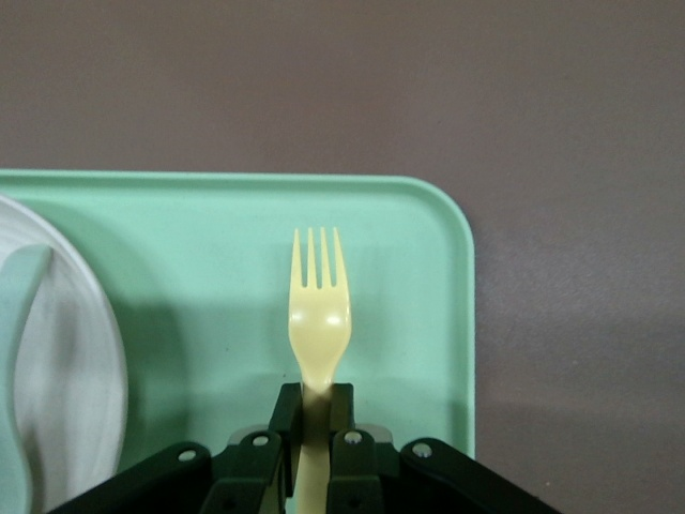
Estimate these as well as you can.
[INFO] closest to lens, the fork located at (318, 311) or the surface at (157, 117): fork located at (318, 311)
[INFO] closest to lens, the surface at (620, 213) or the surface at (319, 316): surface at (319, 316)
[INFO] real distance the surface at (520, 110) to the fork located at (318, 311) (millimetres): 142
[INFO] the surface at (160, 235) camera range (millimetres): 200
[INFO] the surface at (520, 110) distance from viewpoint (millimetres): 205
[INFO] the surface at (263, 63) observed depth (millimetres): 213
